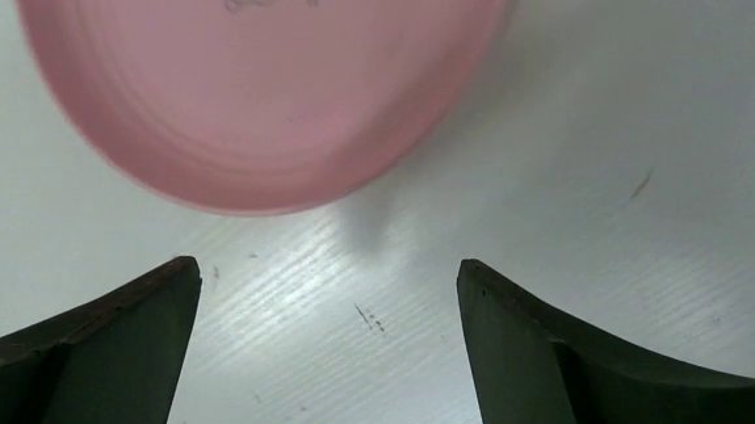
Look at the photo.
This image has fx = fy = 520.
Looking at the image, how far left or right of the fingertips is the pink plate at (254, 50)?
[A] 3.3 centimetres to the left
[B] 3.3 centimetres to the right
[A] 3.3 centimetres to the left
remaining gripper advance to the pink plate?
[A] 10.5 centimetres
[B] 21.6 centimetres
[A] 10.5 centimetres
